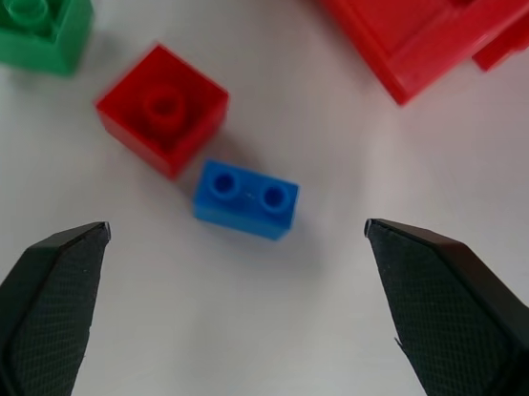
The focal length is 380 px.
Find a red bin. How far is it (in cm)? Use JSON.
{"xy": [418, 31], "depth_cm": 12.4}
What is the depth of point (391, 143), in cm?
15.6
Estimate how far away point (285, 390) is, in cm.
12.7
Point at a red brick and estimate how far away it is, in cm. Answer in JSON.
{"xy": [162, 110], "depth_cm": 13.3}
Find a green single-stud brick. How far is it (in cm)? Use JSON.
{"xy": [30, 13], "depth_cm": 13.4}
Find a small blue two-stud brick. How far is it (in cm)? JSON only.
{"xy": [245, 199], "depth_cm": 12.4}
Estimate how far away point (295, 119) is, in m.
0.156
